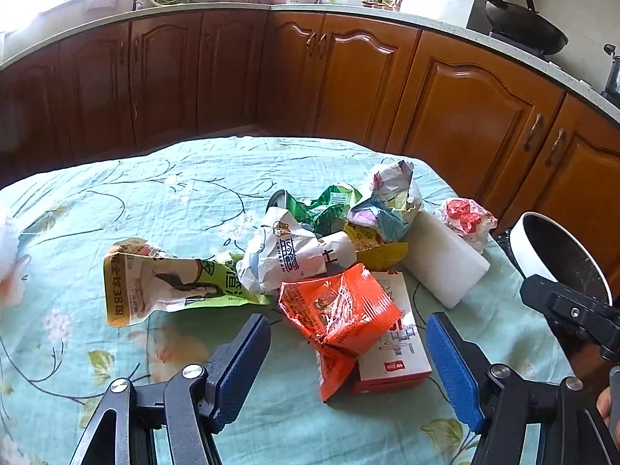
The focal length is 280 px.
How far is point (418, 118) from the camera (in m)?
0.781
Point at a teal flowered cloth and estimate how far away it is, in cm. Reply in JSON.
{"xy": [357, 463], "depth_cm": 12.6}
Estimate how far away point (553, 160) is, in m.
0.537
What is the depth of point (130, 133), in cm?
94.6
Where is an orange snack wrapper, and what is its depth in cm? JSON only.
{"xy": [345, 311], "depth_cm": 14.0}
